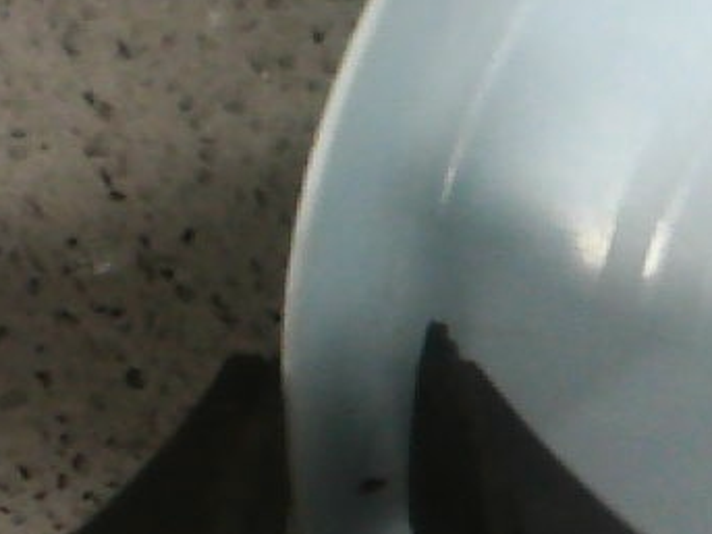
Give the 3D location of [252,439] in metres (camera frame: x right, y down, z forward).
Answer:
(-0.010, 0.017, 0.100)

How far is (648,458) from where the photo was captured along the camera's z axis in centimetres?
12.8

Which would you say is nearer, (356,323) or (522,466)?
(522,466)

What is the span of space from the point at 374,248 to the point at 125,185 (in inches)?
1.22

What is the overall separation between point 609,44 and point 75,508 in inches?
3.42

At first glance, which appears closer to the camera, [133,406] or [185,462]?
[185,462]

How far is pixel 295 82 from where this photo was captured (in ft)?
0.389

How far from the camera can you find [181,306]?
125 millimetres

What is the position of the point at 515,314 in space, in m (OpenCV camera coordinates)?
(0.020, 0.006, 0.125)

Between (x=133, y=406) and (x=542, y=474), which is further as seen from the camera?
(x=133, y=406)

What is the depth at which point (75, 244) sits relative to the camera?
125 millimetres

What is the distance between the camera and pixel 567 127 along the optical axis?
11.9cm

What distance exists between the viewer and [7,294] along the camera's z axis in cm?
12.6

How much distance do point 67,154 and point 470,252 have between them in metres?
0.050

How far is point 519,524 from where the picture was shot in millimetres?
86

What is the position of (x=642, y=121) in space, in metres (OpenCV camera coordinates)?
(0.034, -0.017, 0.119)

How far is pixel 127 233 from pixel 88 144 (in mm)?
12

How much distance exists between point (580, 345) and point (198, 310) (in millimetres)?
47

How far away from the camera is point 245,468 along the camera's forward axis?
0.096 metres

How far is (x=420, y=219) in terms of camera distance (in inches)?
4.78

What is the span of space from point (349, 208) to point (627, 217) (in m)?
0.034
